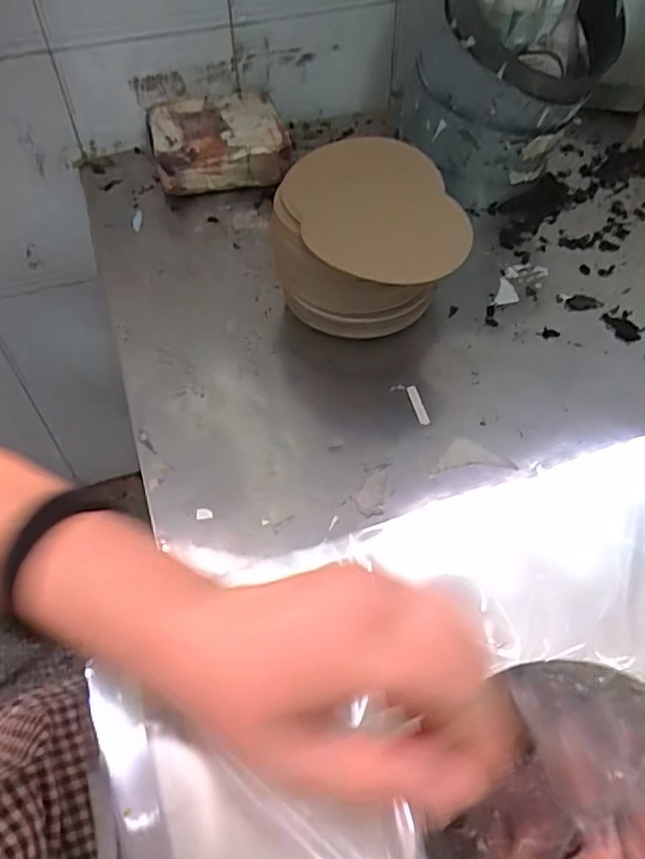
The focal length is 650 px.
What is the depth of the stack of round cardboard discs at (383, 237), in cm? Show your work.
Opposite edges: (270, 237), (473, 237)
Real size: about 18.1 cm
Apparent size = 473 - 270 = 203 px
Distance from the camera = focal length * real size / apparent size = 650 * 18.1 / 203 = 58.0 cm
